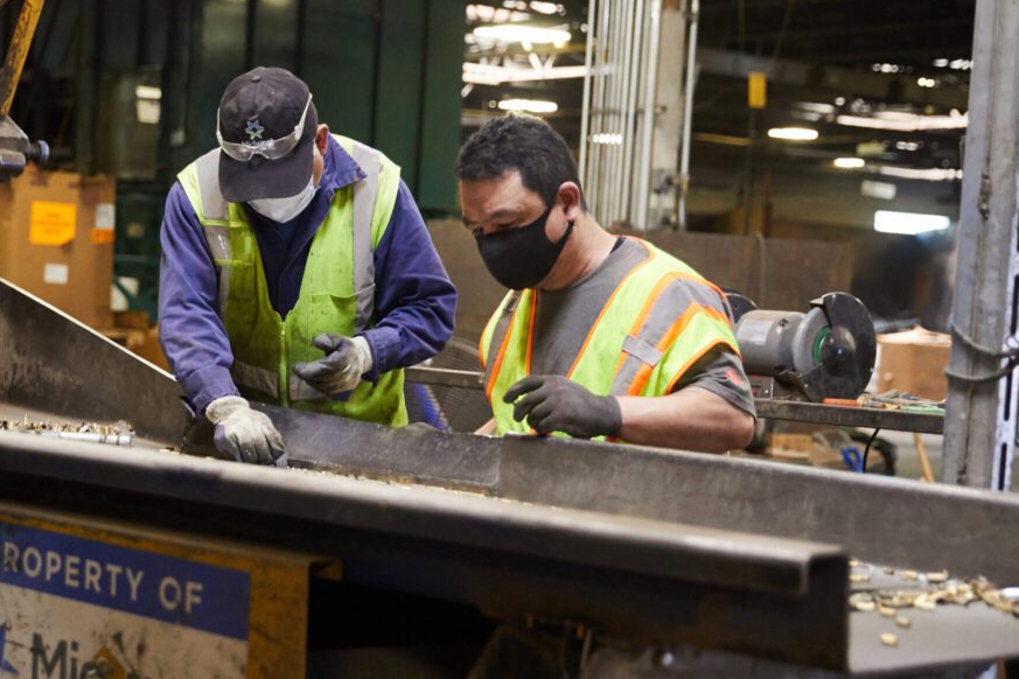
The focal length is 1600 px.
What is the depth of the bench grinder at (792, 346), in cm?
385.5
